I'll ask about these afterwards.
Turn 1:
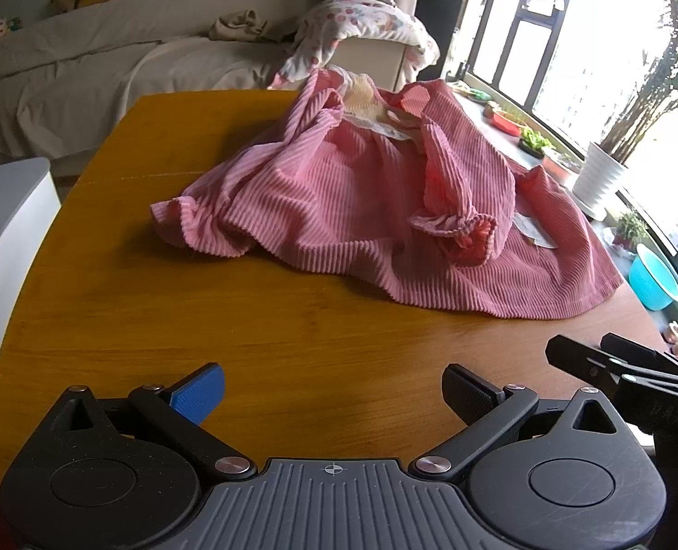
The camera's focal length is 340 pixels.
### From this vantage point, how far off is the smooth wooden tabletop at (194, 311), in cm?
I'd say 18.4 centimeters.

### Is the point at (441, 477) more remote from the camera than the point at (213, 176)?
No.

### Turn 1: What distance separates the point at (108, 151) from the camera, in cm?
That's 29.6 centimeters.

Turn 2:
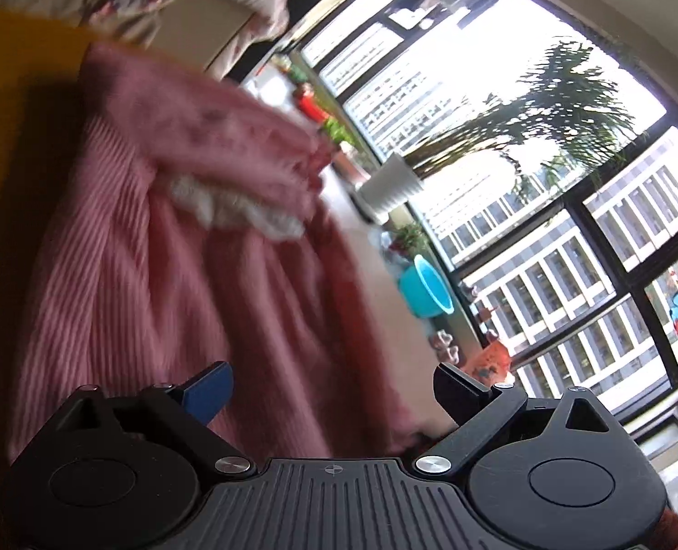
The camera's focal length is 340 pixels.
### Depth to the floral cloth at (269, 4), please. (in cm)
About 65.7 centimeters.

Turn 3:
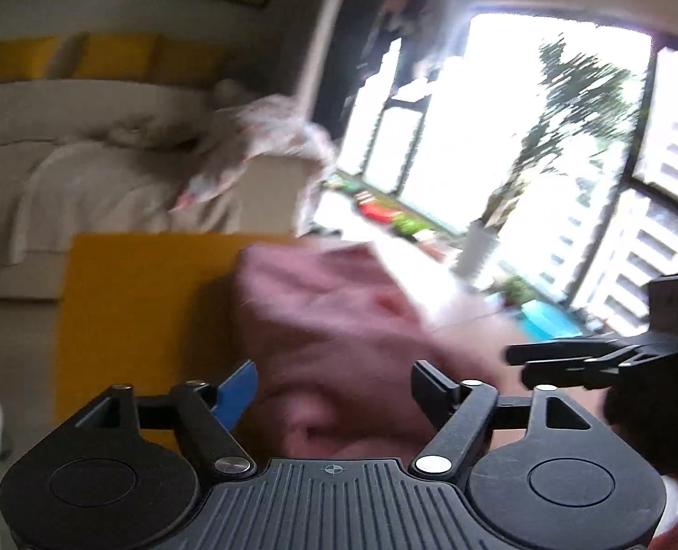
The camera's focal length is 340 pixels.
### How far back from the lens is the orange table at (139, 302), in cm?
Roughly 28.0 centimeters from the viewpoint.

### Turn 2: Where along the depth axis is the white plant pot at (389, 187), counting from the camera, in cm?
Approximately 200.3 centimeters.

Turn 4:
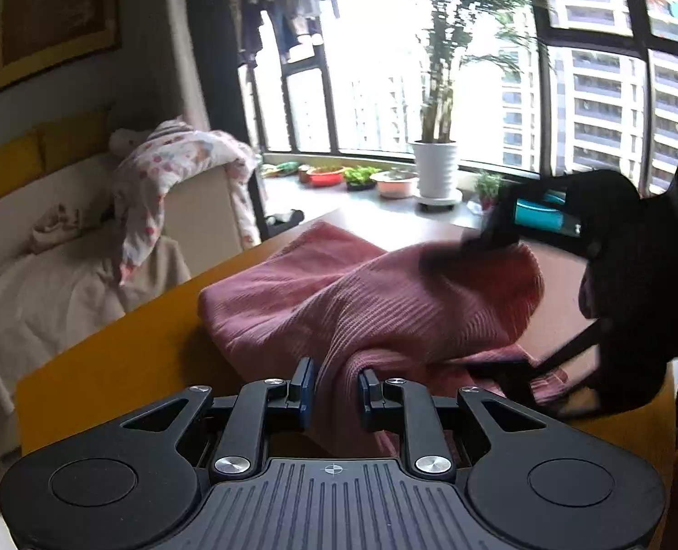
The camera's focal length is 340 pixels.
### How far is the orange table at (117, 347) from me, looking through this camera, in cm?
30.3 centimeters from the camera.

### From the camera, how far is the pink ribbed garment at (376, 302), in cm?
The depth is 16.3 centimeters.

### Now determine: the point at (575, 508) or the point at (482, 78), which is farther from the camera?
I think the point at (482, 78).

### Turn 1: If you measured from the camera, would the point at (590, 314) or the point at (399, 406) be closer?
That's the point at (399, 406).

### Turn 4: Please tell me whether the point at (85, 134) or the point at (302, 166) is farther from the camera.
The point at (302, 166) is the farther one.

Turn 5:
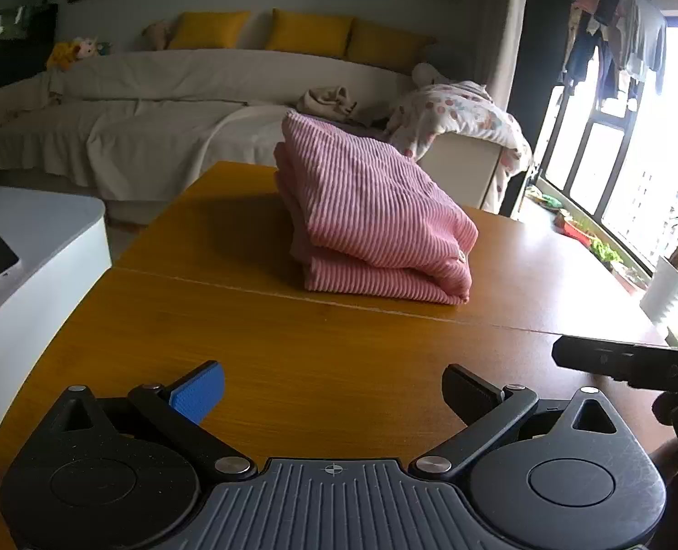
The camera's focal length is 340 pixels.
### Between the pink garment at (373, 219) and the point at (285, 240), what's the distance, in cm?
Roughly 9.6 centimeters in a straight line.

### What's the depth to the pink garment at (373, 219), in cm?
The depth is 21.4 centimeters.

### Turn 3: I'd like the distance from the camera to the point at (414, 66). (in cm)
It's roughly 248.8 centimeters from the lens.

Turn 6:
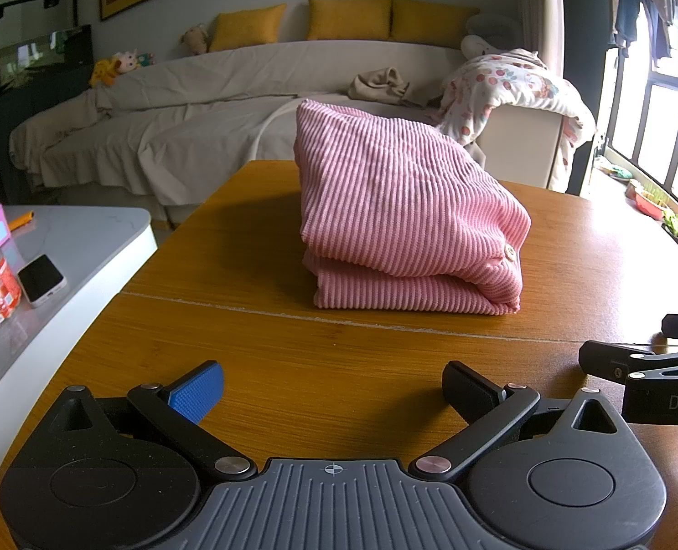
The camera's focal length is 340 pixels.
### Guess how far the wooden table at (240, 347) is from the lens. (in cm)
It's roughly 17.4 centimeters from the lens.

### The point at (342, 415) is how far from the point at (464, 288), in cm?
Close to 9.9 centimeters.

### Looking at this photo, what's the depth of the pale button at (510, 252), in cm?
20.0 centimeters.

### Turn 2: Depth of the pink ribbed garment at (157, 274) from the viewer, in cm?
Maybe 15.5 centimeters.

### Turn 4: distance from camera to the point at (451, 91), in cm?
177.1 centimeters, roughly.

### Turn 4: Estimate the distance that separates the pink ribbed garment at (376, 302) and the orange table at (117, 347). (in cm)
It comes to 29.7 centimeters.

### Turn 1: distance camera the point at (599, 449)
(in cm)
About 5.1 centimeters.

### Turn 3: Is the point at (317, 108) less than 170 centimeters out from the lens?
Yes.

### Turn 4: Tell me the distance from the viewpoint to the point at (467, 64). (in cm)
The depth is 169.8 centimeters.

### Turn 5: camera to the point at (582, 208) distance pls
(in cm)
260.6 centimeters or so.

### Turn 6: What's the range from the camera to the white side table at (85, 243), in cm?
Its depth is about 49.1 centimeters.

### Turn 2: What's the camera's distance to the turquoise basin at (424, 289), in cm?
Looks like 177.7 centimeters.

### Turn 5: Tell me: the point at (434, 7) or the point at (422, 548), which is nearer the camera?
the point at (422, 548)

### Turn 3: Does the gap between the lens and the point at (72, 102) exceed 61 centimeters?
Yes.

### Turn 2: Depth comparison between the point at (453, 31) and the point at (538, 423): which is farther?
The point at (453, 31) is the farther one.

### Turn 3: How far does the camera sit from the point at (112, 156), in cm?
The depth is 90.1 centimeters.

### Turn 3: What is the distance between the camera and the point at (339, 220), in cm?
The depth is 276.0 centimeters.

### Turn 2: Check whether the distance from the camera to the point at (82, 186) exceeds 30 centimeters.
No.

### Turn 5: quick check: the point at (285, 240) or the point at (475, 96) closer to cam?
It looks like the point at (285, 240) is nearer.

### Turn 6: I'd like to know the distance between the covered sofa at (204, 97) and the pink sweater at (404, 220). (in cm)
I'd say 174.2 centimeters.

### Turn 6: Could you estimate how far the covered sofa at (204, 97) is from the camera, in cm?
It's roughly 148.7 centimeters from the lens.

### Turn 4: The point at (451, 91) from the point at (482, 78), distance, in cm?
Roughly 25.3 centimeters.

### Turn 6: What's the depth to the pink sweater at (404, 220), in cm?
Close to 17.1 centimeters.

